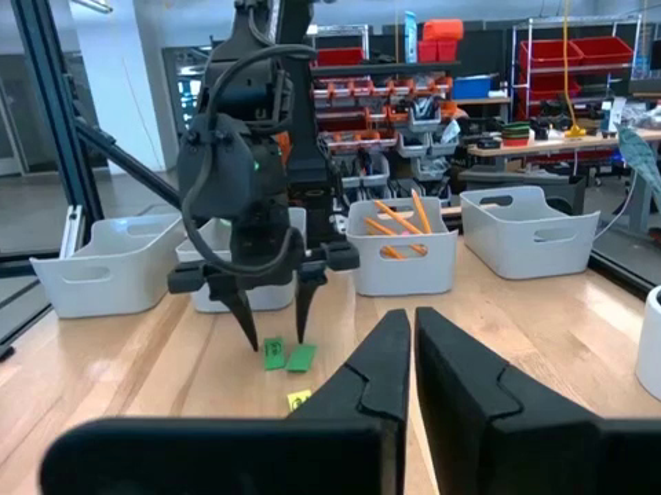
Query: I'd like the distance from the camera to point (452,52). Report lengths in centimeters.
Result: It's roughly 219.7 centimeters from the lens.
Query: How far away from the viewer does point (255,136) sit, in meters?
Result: I'd say 0.372 meters.
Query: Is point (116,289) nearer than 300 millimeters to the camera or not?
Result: no
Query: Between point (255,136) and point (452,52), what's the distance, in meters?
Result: About 2.140 meters, straight-line.
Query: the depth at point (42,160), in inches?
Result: 183.8 inches, roughly.
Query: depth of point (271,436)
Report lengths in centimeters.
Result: Depth: 3.5 centimeters.
